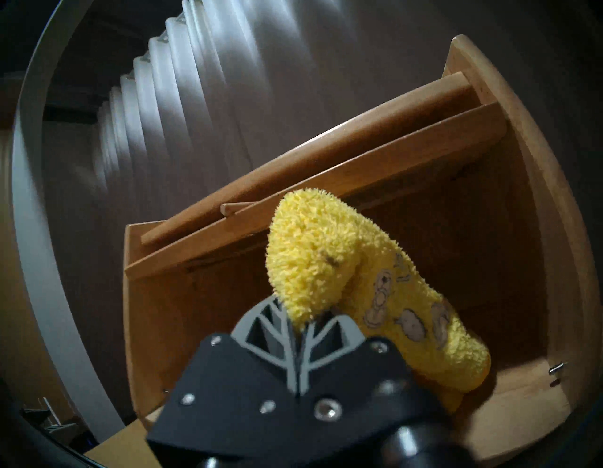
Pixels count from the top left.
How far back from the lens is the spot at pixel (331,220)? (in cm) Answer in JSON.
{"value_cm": 10.9}
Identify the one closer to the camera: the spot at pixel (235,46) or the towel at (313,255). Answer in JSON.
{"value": "towel at (313,255)"}
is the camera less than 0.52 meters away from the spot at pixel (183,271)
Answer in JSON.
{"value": true}
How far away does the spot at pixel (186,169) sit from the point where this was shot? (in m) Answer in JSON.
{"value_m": 1.355}
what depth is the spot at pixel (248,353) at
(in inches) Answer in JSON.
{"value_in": 2.8}
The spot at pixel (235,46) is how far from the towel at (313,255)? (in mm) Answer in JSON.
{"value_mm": 1521}
